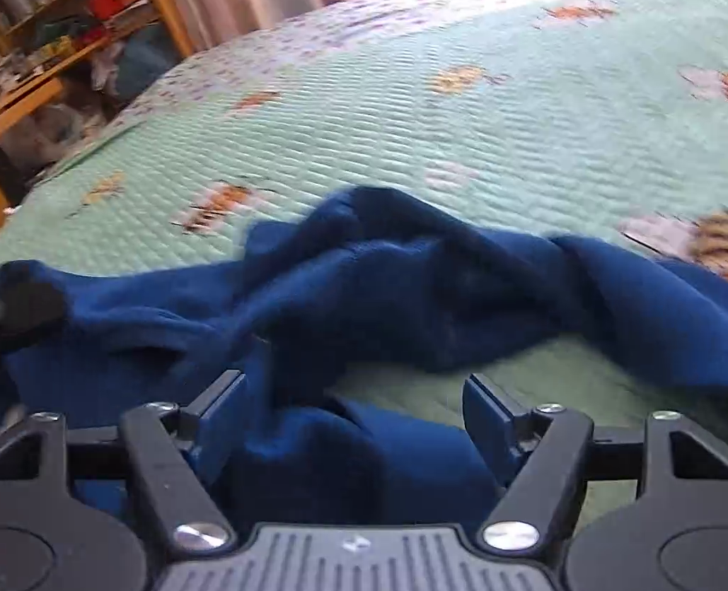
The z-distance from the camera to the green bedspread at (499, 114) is 50 cm.
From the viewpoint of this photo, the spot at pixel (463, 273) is 26 cm away.
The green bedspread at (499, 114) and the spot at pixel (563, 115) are 7 cm apart.
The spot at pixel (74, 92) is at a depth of 211 cm.
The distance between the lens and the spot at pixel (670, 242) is 29 cm.
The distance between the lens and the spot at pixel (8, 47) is 198 cm.
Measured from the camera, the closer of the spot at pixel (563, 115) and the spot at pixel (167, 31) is the spot at pixel (563, 115).
